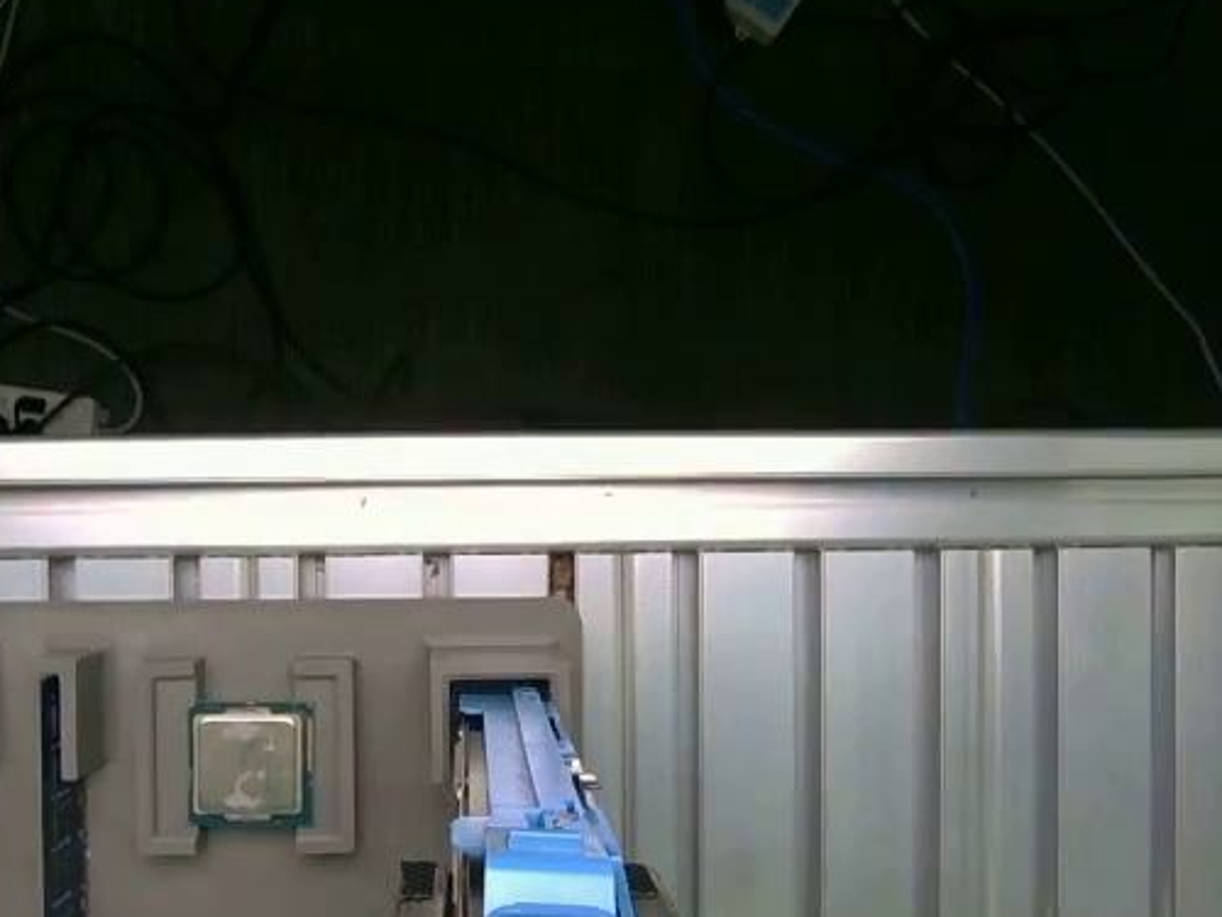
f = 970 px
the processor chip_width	3cm
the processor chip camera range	29cm
